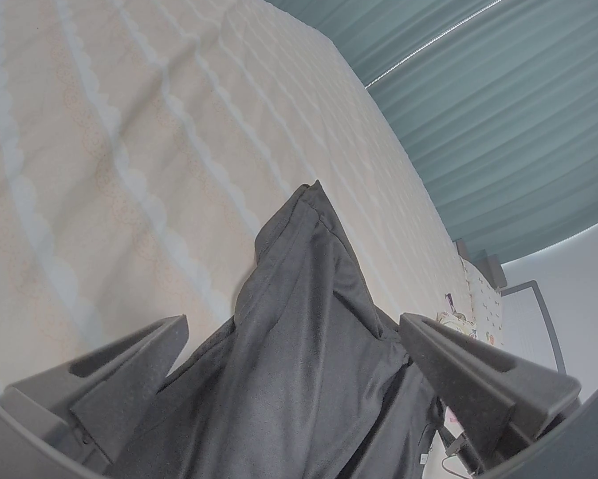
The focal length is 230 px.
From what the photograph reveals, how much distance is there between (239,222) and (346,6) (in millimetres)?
1702

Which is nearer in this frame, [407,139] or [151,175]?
[151,175]

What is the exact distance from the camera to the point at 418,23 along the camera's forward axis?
91.2 cm

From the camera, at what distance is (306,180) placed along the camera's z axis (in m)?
0.305

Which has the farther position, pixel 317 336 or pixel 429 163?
pixel 429 163

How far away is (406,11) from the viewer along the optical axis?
0.892m

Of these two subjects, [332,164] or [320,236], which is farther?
[332,164]

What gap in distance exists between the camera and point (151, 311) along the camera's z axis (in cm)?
13.0

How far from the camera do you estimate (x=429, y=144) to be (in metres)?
1.323

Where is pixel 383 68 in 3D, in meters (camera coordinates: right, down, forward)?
(0.555, -1.061, 1.166)

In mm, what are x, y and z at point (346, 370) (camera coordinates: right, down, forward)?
(53, 147, 240)

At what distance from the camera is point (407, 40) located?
3.286ft

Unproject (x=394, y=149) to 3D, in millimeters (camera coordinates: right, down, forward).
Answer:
(402, -365, 875)

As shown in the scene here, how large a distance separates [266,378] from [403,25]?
5.644 ft

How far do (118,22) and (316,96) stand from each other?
15.67 inches

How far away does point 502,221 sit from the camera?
53.98 inches

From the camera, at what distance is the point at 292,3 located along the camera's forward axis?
1100 millimetres

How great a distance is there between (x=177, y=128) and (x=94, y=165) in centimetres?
8.4

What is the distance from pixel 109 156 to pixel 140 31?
0.185 meters

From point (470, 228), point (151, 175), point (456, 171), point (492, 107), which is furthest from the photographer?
point (470, 228)

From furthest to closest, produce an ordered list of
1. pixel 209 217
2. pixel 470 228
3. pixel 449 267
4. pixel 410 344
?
pixel 470 228 → pixel 449 267 → pixel 209 217 → pixel 410 344

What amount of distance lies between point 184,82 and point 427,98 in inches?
59.84

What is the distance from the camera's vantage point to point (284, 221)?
0.787ft
